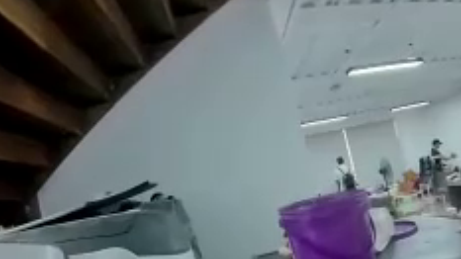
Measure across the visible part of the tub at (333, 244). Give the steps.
Real size ≈ 14.1 cm
Edge pixels: (293, 256), (374, 237)
Size in the image = √((374 − 293)² + (256 − 237)²) = 83 px
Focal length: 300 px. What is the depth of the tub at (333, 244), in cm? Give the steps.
Distance from the camera = focal length × real size / size in the image = 300 × 14.1 / 83 = 51.0 cm
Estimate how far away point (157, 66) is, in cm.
172.6
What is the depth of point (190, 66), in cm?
177.3
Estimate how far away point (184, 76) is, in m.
1.763
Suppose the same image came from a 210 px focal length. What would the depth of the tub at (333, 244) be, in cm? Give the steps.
Distance from the camera = focal length × real size / size in the image = 210 × 14.1 / 83 = 35.7 cm
